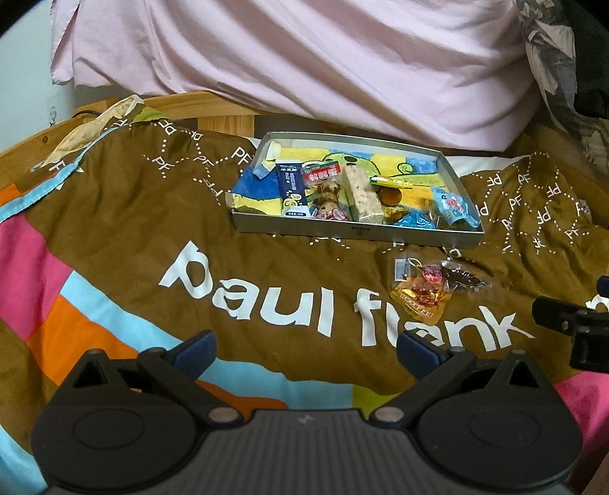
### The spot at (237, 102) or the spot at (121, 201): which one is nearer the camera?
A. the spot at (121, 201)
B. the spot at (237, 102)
A

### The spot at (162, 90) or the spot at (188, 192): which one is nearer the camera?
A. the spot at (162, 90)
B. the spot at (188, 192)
B

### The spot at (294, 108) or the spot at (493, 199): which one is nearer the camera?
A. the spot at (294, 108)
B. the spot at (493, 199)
B

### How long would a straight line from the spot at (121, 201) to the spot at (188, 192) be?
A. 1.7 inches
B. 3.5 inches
B

